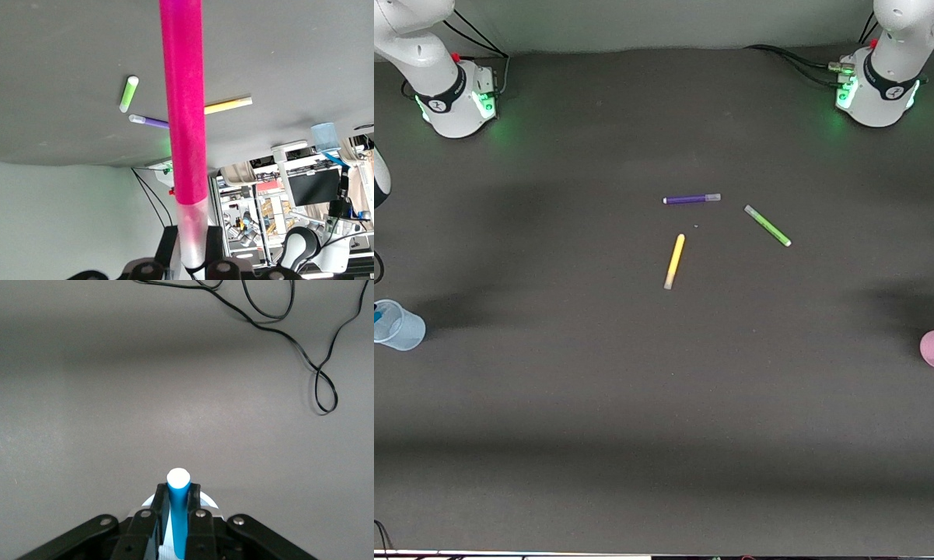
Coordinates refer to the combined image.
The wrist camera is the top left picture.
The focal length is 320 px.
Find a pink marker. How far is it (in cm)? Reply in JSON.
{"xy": [180, 85], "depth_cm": 11.6}
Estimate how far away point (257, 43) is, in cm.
44.4
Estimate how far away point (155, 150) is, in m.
1.033
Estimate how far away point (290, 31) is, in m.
0.426
